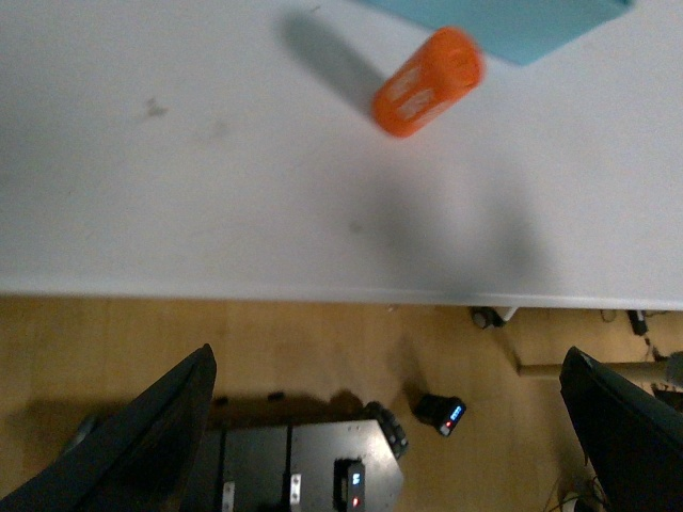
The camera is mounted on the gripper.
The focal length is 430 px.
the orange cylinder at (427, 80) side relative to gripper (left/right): right
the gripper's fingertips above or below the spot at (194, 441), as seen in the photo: above
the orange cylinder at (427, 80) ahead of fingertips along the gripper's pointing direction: 22.1 cm
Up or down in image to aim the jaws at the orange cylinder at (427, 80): up
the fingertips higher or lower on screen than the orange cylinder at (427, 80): lower
